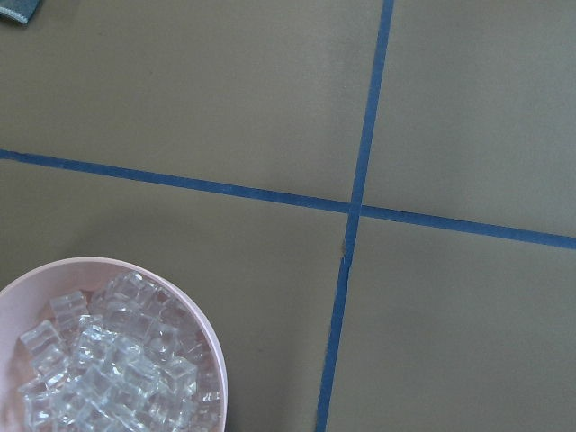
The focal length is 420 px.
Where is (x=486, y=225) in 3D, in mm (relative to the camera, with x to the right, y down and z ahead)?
(176, 10, 371)

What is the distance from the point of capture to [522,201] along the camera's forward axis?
370 millimetres

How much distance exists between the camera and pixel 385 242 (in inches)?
14.84

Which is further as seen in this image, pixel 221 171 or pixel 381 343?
pixel 221 171

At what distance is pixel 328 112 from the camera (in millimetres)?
395

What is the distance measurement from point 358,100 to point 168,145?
0.188 meters

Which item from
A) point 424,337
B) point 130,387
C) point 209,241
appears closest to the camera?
point 130,387

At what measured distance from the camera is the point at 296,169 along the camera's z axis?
0.392 metres

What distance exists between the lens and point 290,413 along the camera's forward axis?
36.7cm

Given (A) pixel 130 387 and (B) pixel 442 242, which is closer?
(A) pixel 130 387

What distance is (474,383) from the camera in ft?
1.172

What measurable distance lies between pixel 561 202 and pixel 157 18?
42.3cm

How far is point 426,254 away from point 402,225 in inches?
1.29

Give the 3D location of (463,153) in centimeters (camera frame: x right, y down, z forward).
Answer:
(15.9, -5.6, 38.0)

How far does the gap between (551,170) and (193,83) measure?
13.49 inches

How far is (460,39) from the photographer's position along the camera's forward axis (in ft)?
1.286

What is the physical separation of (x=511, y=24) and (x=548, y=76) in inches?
2.34

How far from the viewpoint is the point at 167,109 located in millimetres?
410

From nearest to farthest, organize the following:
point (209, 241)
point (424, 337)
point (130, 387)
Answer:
point (130, 387), point (424, 337), point (209, 241)

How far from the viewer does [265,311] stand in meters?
0.379

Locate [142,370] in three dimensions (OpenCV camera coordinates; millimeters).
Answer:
(-113, 121, 322)

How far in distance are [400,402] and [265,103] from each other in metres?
0.299

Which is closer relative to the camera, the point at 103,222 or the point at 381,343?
the point at 381,343
